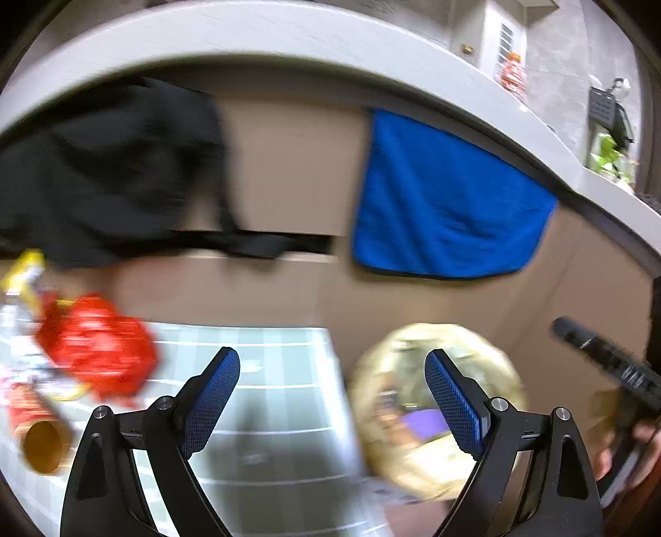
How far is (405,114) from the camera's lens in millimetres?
194

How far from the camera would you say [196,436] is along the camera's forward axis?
6.3 centimetres

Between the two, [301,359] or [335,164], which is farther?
[301,359]

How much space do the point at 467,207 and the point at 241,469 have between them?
0.352 meters

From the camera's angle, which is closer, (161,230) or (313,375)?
(161,230)

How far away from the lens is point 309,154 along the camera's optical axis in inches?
8.02

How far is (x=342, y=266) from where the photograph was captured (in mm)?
281

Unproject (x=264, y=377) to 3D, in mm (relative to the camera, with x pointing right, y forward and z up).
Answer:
(-69, 241, -102)

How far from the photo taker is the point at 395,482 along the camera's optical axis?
18.0 centimetres

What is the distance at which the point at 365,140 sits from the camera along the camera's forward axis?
0.205m

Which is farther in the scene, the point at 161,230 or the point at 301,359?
the point at 301,359

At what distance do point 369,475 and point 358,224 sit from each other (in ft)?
0.822

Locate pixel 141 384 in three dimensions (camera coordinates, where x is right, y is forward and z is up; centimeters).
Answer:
(-18.9, 18.3, -10.5)

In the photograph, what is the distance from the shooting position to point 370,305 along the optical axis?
32.5cm

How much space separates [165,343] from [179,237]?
0.123 meters

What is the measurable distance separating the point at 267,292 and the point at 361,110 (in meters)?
0.210

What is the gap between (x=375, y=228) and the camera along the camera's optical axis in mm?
249

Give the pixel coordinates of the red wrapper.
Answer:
(97, 347)
